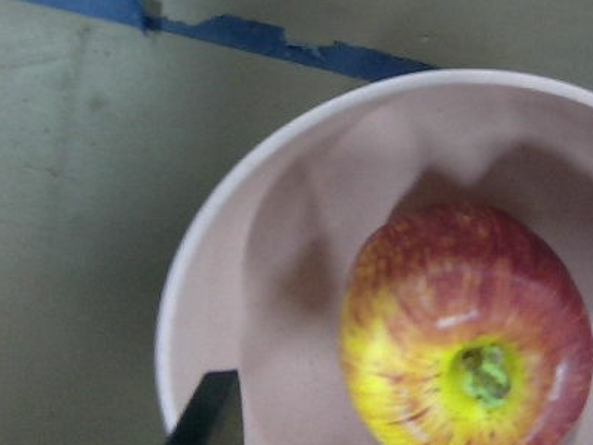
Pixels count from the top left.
How far does the hand need to go straight ahead to be even with the apple at (467, 359) (cm)? Tell me briefly.
Still 1.4 centimetres.
Side offset from my fingertips to the apple at (467, 359) (cm)? Tell me briefly.
Just about 0.6 centimetres to the right.
